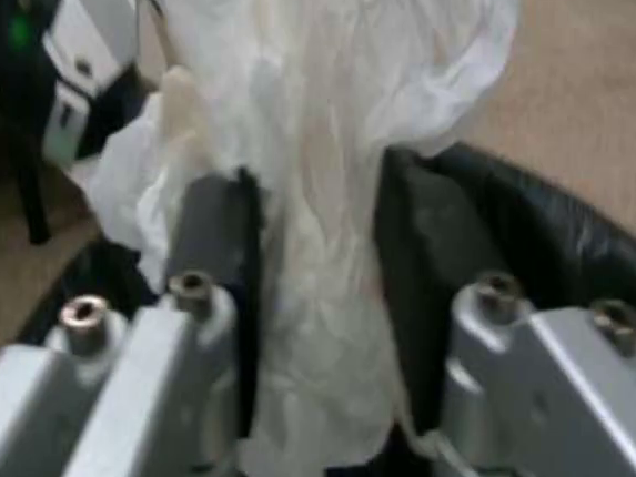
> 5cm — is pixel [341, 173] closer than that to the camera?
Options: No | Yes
No
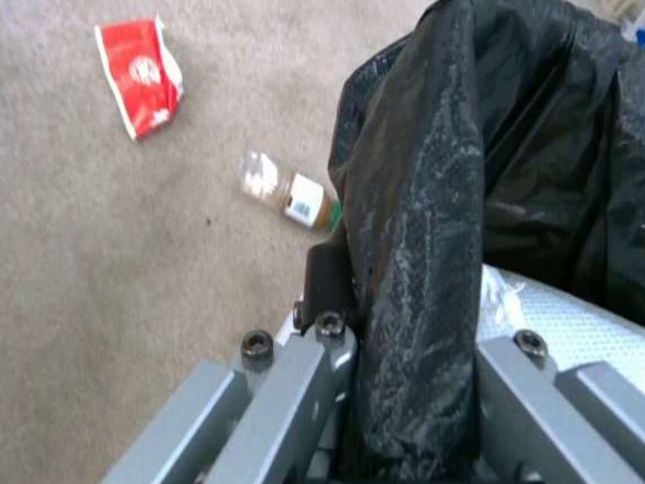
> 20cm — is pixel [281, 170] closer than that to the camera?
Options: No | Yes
No
